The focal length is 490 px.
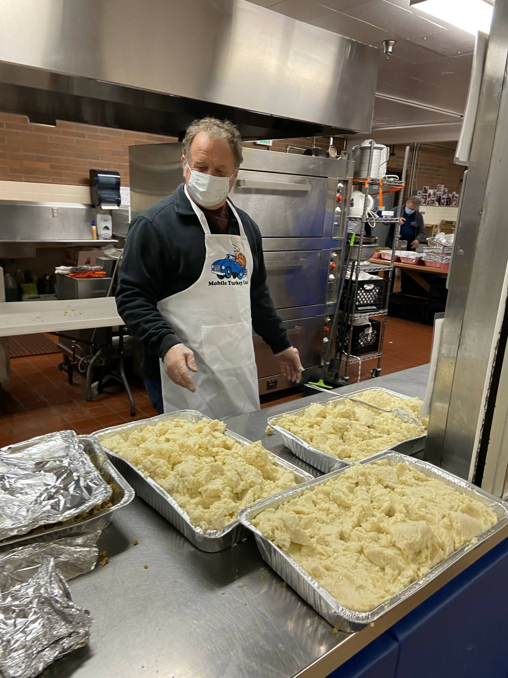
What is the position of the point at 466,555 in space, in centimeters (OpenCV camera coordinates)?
(45, 46, 103)

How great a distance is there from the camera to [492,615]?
1229mm

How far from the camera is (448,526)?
106 centimetres

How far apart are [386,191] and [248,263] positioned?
10.1 feet

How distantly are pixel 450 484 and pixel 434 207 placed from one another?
11.3 m

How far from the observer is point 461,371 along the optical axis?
4.23 feet

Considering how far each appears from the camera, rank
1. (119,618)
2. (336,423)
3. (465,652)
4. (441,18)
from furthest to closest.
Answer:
(441,18), (336,423), (465,652), (119,618)

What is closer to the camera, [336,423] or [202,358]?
[336,423]

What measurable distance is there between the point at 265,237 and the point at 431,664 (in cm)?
338

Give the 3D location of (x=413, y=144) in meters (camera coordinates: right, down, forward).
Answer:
(3.54, -4.31, 10.79)

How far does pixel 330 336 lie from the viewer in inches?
186

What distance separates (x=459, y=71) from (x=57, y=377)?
545 cm

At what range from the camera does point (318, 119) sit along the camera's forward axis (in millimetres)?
2062

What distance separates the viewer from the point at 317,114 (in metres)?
2.05

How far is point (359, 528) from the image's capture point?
3.42ft

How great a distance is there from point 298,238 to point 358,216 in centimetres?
68

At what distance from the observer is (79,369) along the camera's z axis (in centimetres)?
473

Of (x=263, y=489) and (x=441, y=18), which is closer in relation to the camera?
(x=263, y=489)

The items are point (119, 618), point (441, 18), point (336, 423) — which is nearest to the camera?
point (119, 618)

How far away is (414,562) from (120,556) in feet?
1.97

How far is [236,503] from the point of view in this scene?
1.09 metres

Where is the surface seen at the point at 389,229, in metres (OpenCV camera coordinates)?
(2.49, -2.01, 8.92)

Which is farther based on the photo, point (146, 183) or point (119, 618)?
point (146, 183)
